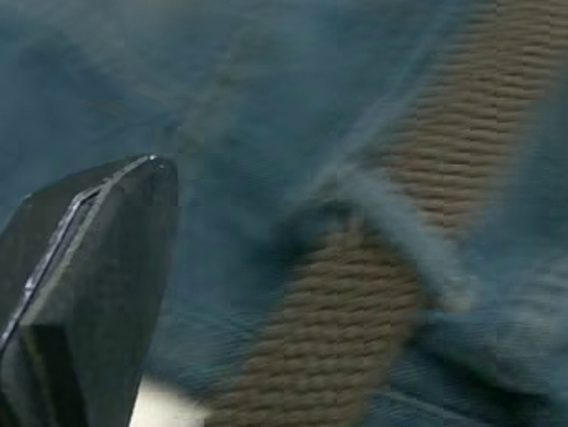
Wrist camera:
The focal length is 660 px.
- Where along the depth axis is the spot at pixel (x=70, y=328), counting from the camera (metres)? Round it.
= 0.06
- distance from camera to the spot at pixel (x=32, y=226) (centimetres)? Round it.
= 7
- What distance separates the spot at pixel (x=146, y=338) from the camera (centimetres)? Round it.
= 9
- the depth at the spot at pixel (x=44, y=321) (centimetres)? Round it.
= 6
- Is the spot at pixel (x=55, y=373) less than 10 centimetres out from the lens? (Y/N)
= Y
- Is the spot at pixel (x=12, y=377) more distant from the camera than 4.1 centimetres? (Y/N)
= Y
